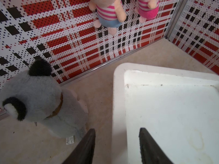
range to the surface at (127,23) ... 460mm
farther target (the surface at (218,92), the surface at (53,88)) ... the surface at (53,88)
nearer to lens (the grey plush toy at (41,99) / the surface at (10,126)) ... the grey plush toy at (41,99)
